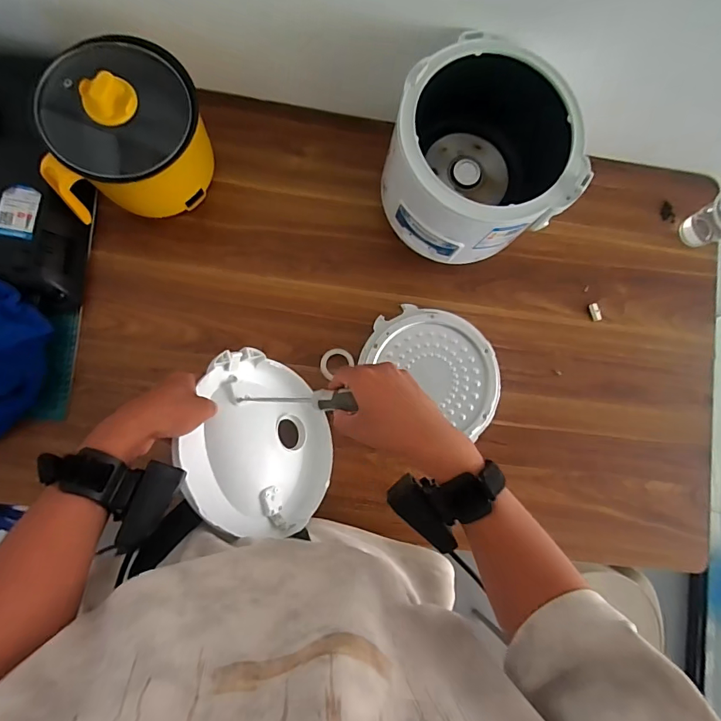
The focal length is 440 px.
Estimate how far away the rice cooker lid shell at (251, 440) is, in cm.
52.4
